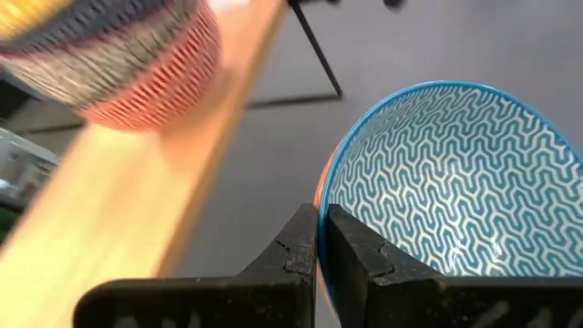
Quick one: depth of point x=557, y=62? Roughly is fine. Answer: 27cm.
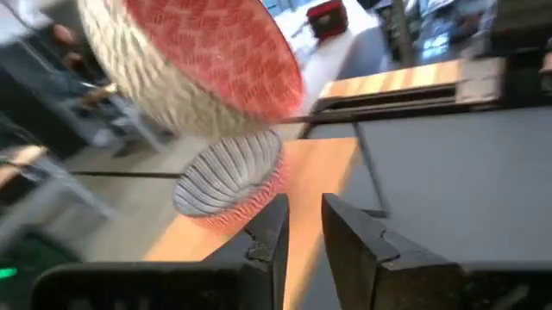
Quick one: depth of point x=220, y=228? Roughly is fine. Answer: 25cm.
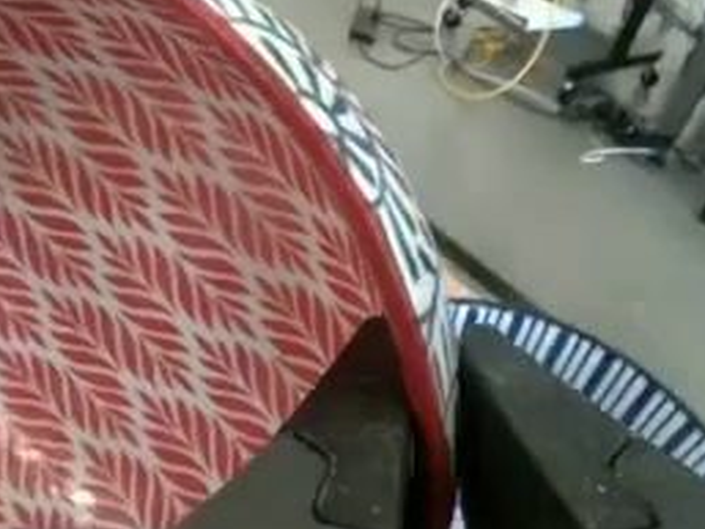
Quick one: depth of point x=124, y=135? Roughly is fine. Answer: 13cm.
